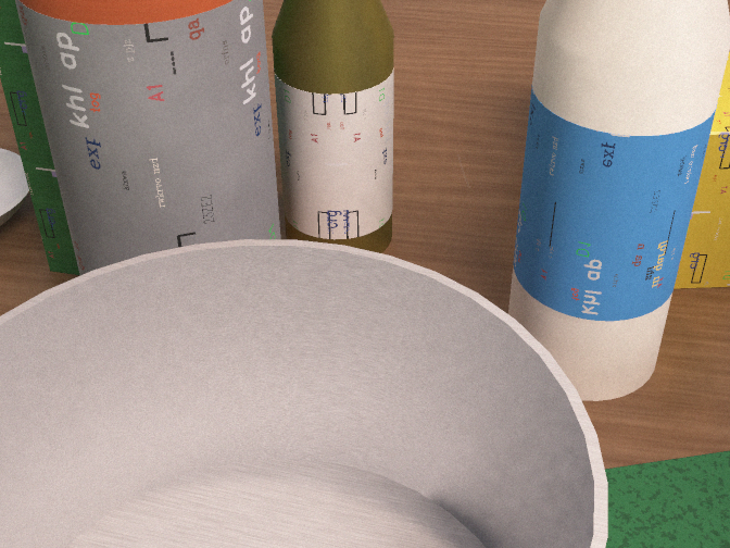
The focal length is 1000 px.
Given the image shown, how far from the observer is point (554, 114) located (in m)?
0.315

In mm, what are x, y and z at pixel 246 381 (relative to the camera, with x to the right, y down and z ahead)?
(-39, 35, 327)

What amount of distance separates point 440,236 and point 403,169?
0.060m

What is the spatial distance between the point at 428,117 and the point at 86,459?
0.298m

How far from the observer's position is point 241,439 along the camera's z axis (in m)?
0.342

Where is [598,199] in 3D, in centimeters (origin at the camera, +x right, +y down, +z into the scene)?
(7.5, -2.4, 32.1)

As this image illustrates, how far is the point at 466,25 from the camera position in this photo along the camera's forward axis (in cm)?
63.8

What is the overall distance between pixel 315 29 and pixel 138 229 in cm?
10.7

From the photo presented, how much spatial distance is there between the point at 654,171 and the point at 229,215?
0.458ft

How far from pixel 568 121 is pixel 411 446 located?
0.381 ft

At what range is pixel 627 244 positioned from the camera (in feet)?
1.082

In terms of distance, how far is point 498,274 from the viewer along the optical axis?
436 millimetres

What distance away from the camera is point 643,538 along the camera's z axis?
0.296 m

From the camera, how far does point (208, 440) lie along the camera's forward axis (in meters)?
0.339

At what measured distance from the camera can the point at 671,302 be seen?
42.0 cm

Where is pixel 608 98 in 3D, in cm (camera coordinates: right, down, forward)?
(7.3, -5.3, 29.9)

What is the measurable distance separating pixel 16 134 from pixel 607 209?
23.1cm

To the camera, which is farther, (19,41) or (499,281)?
(499,281)

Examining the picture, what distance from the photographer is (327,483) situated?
0.341 metres
